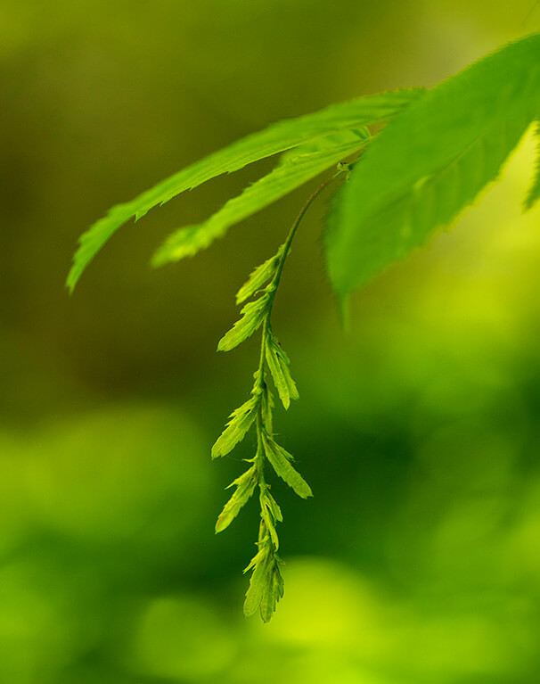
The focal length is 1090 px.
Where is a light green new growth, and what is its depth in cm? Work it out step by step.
Position in the image: (262, 424)
Edges: (262, 616), (326, 181)
Size in pixels = sqrt((326 - 262)^2 + (616 - 181)^2) = 440 px
Physical size: about 6.0 cm
Depth = focal length * physical size / size in pixels = 1090 * 6.0 / 440 = 14.9 cm
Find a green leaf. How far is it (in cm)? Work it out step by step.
Position in the image: (240, 160)
Edges: (79, 241), (419, 88)
Size in pixels = sqrt((419 - 79)^2 + (241 - 88)^2) = 373 px
Physical size: about 4.3 cm
Depth = focal length * physical size / size in pixels = 1090 * 4.3 / 373 = 12.6 cm
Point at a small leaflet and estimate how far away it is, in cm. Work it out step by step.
Position in the image: (264, 582)
Edges: (263, 620), (268, 537)
Size in pixels = sqrt((268 - 263)^2 + (620 - 537)^2) = 83 px
Physical size: about 1.1 cm
Depth = focal length * physical size / size in pixels = 1090 * 1.1 / 83 = 14.4 cm
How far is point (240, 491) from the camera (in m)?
0.151
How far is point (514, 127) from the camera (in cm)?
12.1
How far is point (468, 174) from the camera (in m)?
0.121
